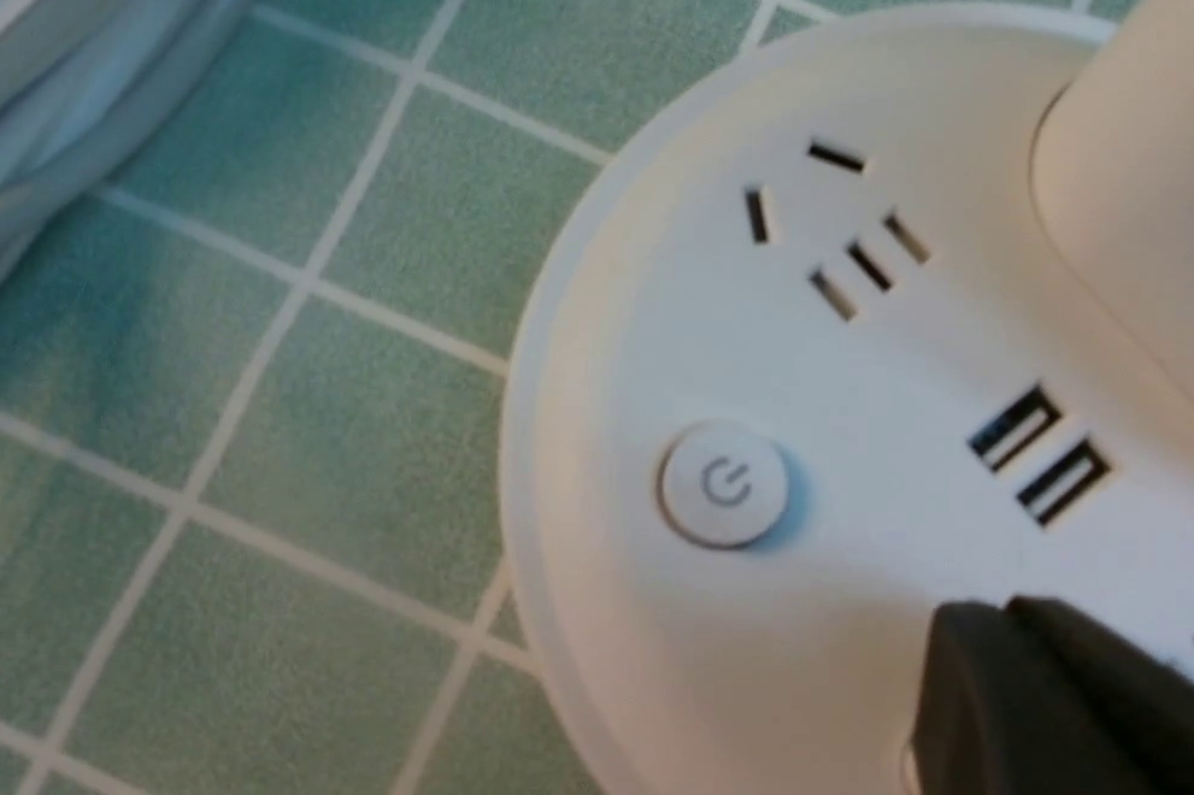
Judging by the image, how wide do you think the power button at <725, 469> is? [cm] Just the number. 1.5
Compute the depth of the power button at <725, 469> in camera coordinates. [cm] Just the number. 12.9
